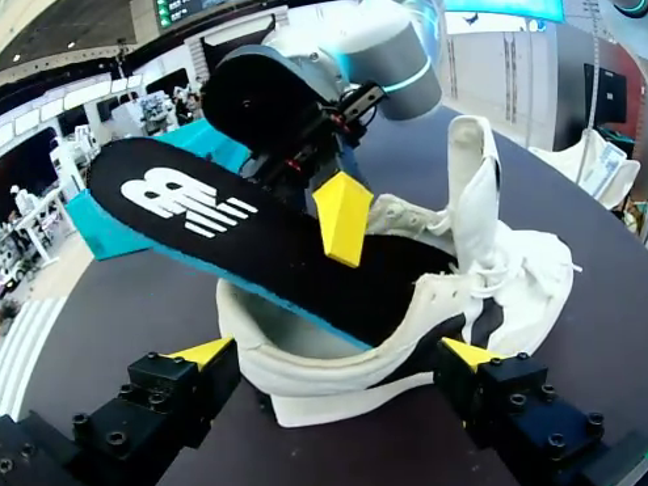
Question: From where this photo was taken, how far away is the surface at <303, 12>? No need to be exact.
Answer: The surface at <303, 12> sits about 4839 mm away.

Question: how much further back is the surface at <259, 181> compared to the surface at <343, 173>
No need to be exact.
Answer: Close to 67 mm.

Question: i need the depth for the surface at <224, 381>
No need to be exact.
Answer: Looks like 91 mm.

